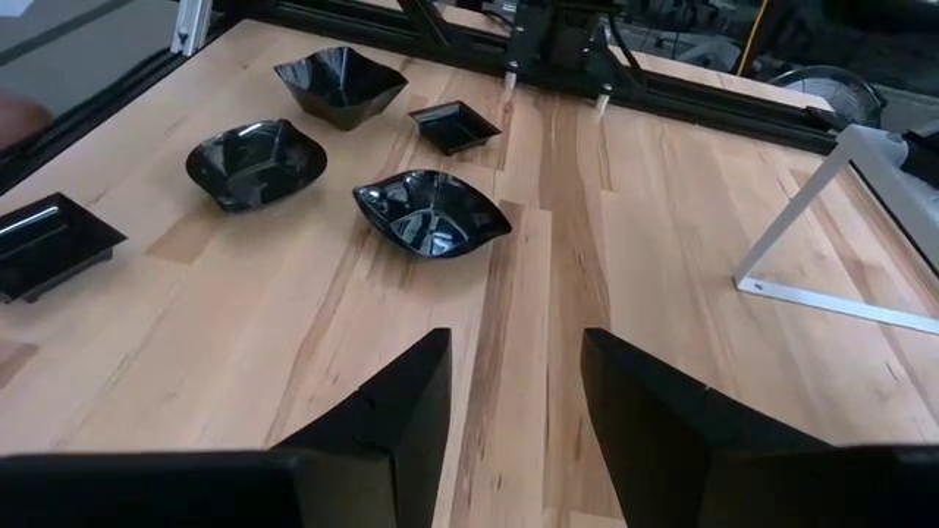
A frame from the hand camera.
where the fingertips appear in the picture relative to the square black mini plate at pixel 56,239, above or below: below
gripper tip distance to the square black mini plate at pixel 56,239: 30.9 cm
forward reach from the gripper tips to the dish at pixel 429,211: 23.7 cm
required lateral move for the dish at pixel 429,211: left
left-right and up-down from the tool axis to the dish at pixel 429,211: left 4.6 cm, down 2.9 cm
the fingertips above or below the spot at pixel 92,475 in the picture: above
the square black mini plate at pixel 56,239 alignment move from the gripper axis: left 25.8 cm, down 2.8 cm
